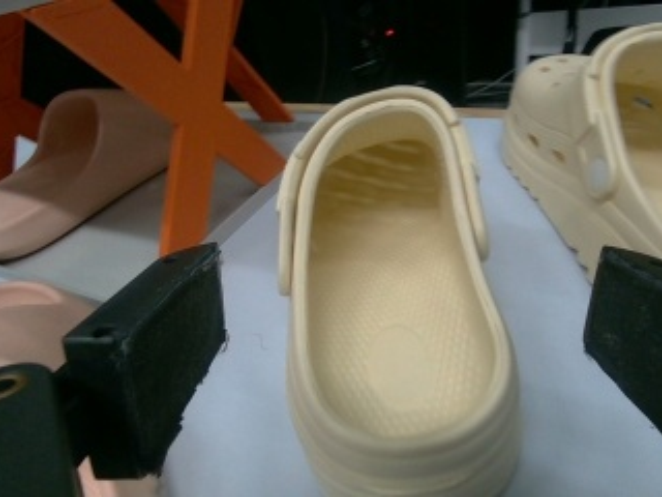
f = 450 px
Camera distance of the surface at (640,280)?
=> 7.8 cm
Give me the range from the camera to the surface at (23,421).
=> 5.5 cm
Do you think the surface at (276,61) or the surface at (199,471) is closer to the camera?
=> The surface at (199,471)
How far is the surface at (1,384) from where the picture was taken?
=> 6.3 cm
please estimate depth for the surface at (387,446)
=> 12.6 cm
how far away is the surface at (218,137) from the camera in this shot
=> 30.1 cm
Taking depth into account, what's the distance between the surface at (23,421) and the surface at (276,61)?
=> 180.8 cm
